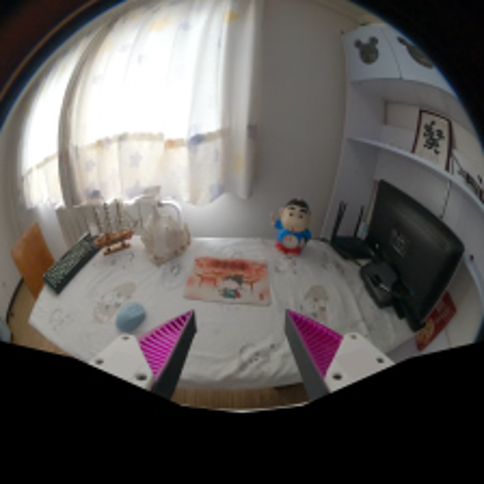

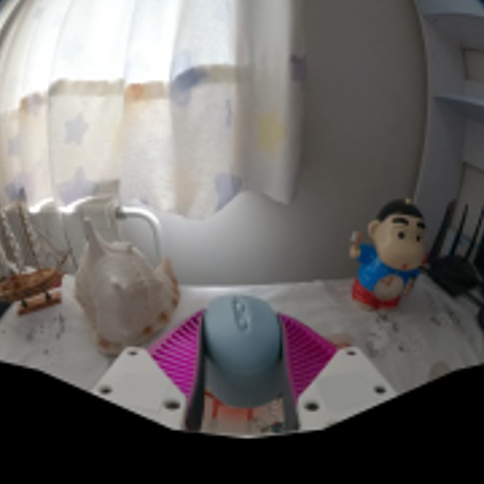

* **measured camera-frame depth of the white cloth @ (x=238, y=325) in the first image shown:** 46.8 centimeters
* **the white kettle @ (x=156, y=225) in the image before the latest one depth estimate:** 61.5 centimeters
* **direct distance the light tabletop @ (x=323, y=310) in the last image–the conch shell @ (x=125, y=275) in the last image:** 35.2 centimeters
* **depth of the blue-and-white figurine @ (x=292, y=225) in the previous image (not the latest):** 66.2 centimeters
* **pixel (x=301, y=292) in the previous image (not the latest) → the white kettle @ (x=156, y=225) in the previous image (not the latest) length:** 54.1 centimeters
